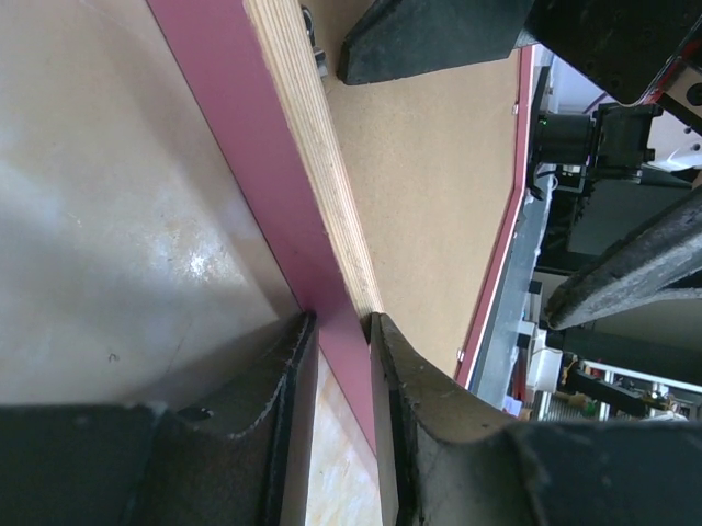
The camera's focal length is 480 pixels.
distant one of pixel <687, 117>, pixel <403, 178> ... Pixel <403, 178>.
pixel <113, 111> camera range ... 7.7 cm.
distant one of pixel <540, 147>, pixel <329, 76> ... Pixel <540, 147>.
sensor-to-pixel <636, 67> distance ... 13.7 cm.
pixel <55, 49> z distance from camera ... 6.7 cm.
